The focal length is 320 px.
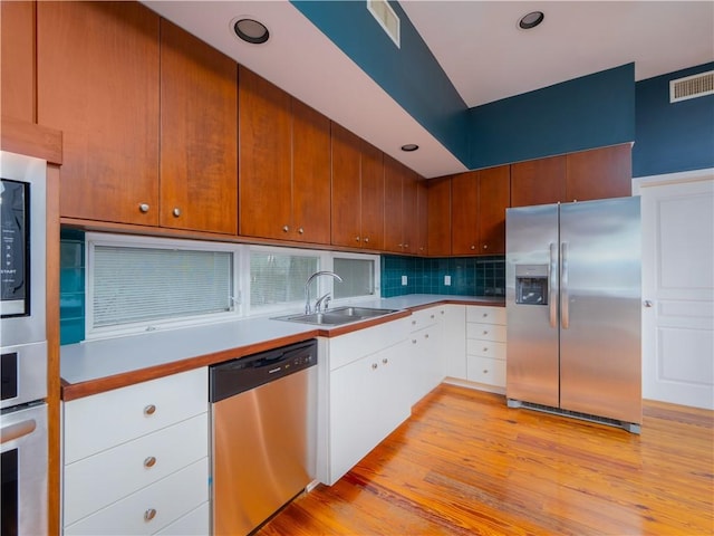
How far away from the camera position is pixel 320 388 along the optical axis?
170 centimetres

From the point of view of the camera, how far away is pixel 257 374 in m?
1.38

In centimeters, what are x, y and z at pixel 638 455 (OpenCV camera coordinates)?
(182, 121, 209)

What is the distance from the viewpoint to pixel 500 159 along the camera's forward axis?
3.20 m

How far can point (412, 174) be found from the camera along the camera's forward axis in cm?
332

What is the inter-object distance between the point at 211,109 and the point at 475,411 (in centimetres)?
283

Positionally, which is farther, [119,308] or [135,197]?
[119,308]

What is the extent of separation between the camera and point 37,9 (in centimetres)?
96

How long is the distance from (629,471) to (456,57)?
3067 mm

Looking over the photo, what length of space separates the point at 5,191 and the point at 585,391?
10.9 ft

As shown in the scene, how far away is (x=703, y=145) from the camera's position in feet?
8.91

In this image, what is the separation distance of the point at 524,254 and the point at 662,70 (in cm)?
202

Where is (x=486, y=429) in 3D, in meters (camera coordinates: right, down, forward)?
(0.97, 1.21, 2.42)

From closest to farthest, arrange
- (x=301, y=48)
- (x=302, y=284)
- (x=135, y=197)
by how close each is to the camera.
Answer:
1. (x=135, y=197)
2. (x=301, y=48)
3. (x=302, y=284)

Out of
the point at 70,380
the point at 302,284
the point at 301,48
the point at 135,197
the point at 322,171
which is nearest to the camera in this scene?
the point at 70,380

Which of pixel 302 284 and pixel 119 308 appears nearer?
pixel 119 308

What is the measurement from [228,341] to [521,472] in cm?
184

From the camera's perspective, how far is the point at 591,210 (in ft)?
8.13

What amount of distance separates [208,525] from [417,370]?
1838 millimetres

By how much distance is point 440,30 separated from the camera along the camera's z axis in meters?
2.29

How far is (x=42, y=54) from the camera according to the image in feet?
3.19

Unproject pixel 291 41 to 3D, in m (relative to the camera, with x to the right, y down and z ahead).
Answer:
(-0.28, -0.97, 1.39)

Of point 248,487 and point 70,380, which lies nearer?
point 70,380
